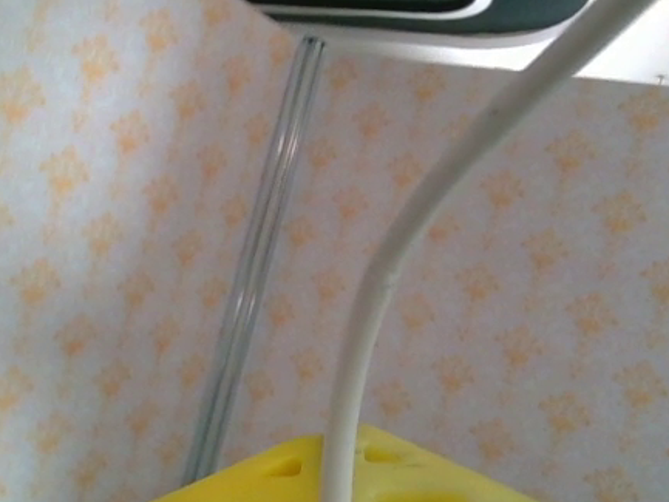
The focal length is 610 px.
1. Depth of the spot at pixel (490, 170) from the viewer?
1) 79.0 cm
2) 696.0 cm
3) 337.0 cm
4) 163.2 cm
1
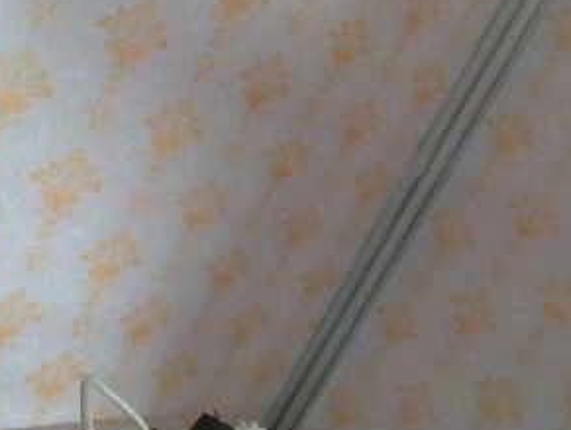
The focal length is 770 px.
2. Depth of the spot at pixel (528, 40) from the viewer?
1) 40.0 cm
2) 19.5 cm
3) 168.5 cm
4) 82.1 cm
4
